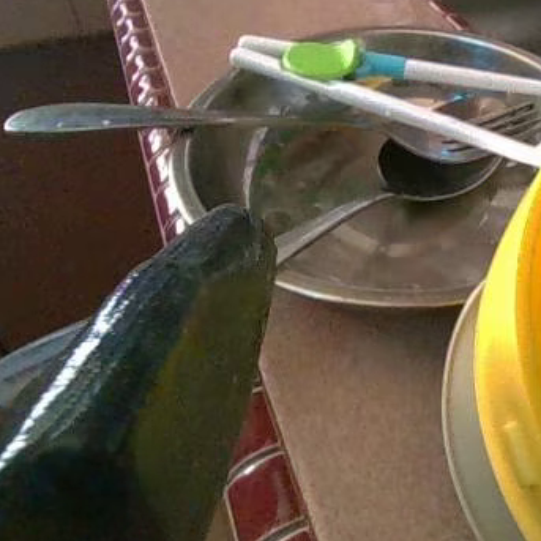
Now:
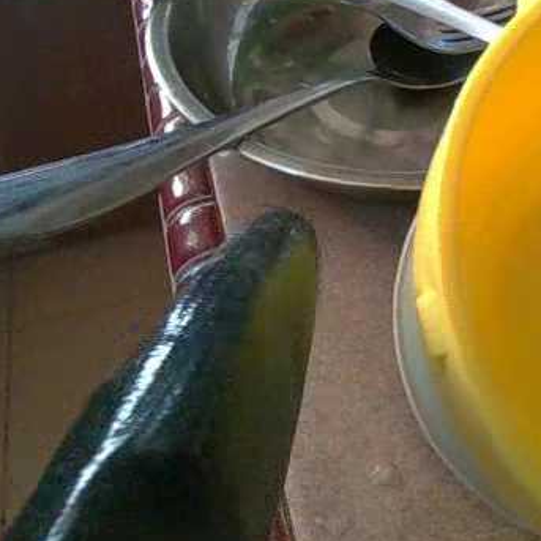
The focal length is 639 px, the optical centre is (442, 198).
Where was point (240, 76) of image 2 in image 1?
[256, 201]
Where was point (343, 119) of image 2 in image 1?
[360, 236]
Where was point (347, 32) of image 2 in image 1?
[354, 150]
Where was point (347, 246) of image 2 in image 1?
[381, 364]
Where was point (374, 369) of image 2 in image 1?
[425, 491]
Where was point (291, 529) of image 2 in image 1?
out of view
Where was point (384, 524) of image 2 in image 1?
out of view
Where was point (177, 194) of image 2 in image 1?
hidden
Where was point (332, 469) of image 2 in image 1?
out of view
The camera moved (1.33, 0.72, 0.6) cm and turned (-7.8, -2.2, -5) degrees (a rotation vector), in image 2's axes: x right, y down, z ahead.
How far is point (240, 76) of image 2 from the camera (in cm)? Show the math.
Same point in image 1: (256, 201)
Lens distortion: small
With the camera's turn undone = (256, 201) rotated by (7.8, 2.2, 5) degrees = (285, 99)
Parallax in x = 285 - 240 = 45 px
Pixels from centre = 285 - 442 = -157 px
Depth = (focal length × move right - pixels from centre × move ahead) / parallax = (639 × 1.33 - (-157) × 0.6) / 45 = (849.87 - (-94.2)) / 45 = 944.07 / 45 = 21.0 cm
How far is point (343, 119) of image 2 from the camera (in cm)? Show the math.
Same point in image 1: (360, 236)
Lens distortion: small
With the camera's turn undone = (360, 236) rotated by (7.8, 2.2, 5) degrees = (386, 143)
Parallax in x = 386 - 343 = 43 px
Pixels from centre = 386 - 442 = -56 px
Depth = (focal length × move right - pixels from centre × move ahead) / parallax = (639 × 1.33 - (-56) × 0.6) / 43 = (849.87 - (-33.6)) / 43 = 883.47 / 43 = 20.5 cm
